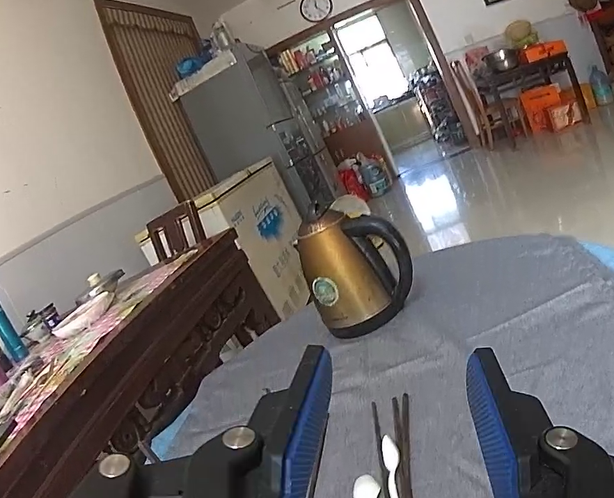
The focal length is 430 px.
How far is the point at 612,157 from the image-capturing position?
92.59 inches

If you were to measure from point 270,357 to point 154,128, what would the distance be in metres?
2.49

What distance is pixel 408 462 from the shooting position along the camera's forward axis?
16.69 inches

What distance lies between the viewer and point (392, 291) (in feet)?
2.42

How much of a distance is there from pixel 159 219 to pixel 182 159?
4.511 feet

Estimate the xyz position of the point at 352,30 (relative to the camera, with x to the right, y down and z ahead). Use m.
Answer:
(0.439, -2.544, 4.529)

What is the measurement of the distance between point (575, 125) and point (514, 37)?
1.19 metres

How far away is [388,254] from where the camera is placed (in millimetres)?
773

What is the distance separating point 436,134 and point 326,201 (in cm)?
207.0

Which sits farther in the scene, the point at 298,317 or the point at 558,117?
the point at 558,117

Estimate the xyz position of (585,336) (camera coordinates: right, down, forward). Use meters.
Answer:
(0.339, 0.112, 0.440)

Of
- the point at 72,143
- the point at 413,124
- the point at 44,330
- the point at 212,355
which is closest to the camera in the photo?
the point at 212,355

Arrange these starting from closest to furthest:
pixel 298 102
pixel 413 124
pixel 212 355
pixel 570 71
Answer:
pixel 212 355
pixel 570 71
pixel 298 102
pixel 413 124

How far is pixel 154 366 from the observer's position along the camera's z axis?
80.4 centimetres

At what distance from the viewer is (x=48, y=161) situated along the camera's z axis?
1.86m

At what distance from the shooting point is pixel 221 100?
3131 millimetres

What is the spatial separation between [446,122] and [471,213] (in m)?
2.44

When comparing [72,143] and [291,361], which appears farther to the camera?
[72,143]

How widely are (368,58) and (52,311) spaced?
177.08 inches

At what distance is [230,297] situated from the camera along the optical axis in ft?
3.80

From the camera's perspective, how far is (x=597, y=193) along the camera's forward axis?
2.05m

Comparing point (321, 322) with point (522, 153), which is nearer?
point (321, 322)

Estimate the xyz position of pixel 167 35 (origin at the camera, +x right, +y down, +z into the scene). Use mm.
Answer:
(-1333, -1864, 3365)
